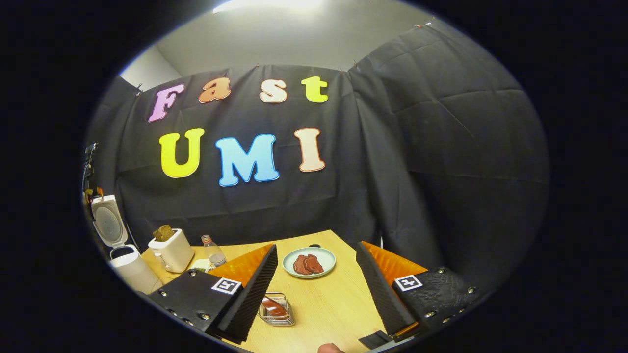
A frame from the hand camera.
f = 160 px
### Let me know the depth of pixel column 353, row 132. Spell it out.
ninety-eight centimetres

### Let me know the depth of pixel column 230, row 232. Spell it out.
seventy-seven centimetres

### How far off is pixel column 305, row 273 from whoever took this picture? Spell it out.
forty-three centimetres

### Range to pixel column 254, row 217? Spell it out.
eighty-three centimetres

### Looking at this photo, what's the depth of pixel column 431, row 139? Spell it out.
fifty-five centimetres

